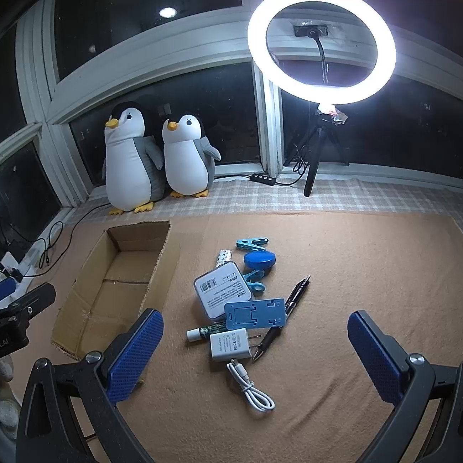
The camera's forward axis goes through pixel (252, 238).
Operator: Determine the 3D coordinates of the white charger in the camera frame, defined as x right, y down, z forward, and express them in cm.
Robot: -2.9, 11.7, 24.6
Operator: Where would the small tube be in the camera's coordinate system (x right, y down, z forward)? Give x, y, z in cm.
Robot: -6.6, 11.1, 26.8
